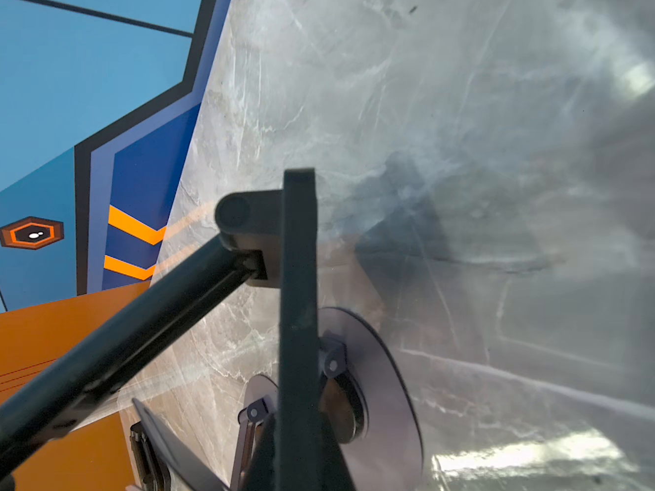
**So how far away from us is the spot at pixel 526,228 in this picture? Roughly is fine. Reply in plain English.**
Approximately 100 mm.

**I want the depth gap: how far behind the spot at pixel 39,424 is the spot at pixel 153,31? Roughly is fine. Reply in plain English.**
It's 95 mm farther away.

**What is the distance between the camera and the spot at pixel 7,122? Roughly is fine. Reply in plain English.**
Somewhere near 186 mm.

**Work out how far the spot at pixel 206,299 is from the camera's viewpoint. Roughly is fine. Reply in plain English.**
Roughly 108 mm from the viewpoint.

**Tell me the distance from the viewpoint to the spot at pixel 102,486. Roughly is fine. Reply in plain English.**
It's about 747 mm away.

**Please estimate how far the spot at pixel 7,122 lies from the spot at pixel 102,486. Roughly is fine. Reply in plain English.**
888 mm or so.

